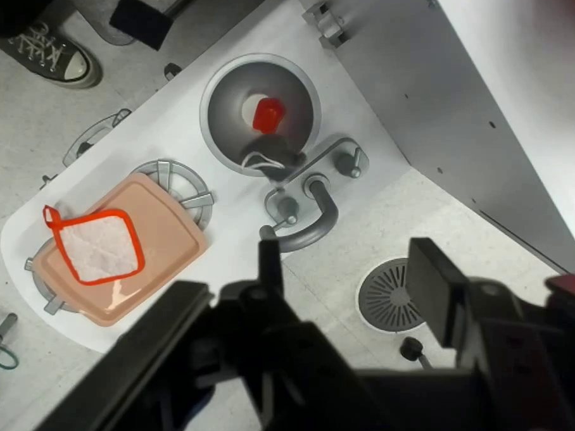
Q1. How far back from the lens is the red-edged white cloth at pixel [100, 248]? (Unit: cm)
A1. I'd estimate 63.1 cm.

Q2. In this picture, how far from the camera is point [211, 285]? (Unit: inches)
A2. Point [211, 285] sits about 27.6 in away.

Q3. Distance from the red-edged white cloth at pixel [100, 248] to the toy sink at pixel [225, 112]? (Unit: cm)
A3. Around 25.5 cm.

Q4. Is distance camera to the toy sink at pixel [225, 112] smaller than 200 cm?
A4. yes

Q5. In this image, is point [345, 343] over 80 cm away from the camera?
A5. yes

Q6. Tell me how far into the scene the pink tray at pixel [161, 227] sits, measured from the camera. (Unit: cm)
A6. I'd estimate 63.7 cm.

